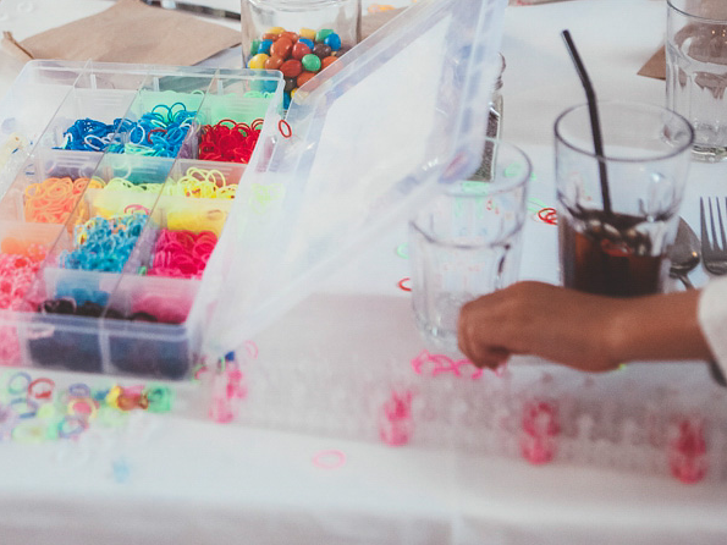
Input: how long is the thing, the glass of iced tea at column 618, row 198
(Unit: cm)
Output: 10.6 cm.
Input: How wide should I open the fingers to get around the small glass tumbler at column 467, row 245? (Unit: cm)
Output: 6.5 cm.
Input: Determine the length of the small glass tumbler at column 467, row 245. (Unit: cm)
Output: 12.0 cm.
